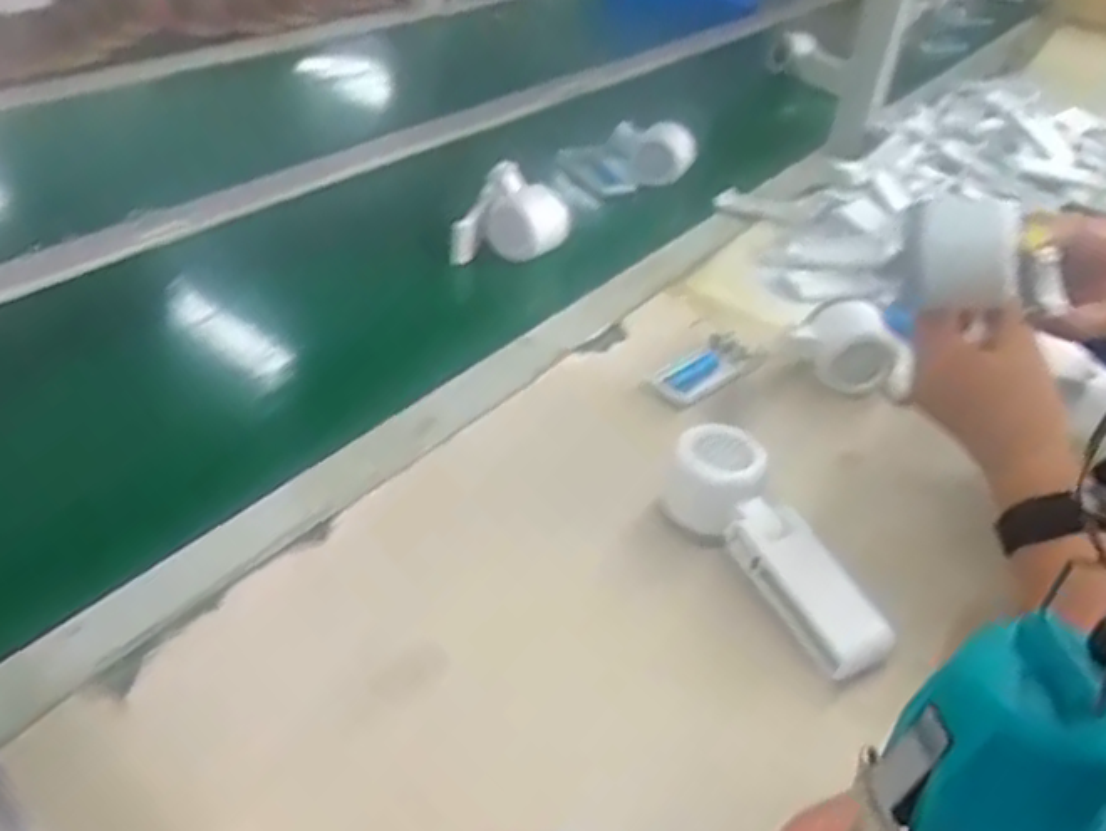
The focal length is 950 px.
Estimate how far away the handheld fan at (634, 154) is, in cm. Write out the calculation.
Endpoints: (558, 169), (696, 139)
Physical span: about 15.1 cm
Span in the image = sqrt((696 - 558)^2 + (169 - 139)^2) = 141 px
Depth = focal length * physical span / span in the image = 950 * 15.1 / 141 = 101.7 cm
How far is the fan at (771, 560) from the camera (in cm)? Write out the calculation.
Endpoints: (677, 441), (889, 654)
Physical span: about 16.8 cm
Span in the image = sqrt((889 - 677)^2 + (654 - 441)^2) = 301 px
Depth = focal length * physical span / span in the image = 950 * 16.8 / 301 = 53.0 cm
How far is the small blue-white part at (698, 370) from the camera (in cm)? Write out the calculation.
Endpoints: (663, 400), (743, 345)
Physical span: about 7.1 cm
Span in the image = sqrt((743 - 663)^2 + (400 - 345)^2) = 97 px
Depth = focal length * physical span / span in the image = 950 * 7.1 / 97 = 69.5 cm
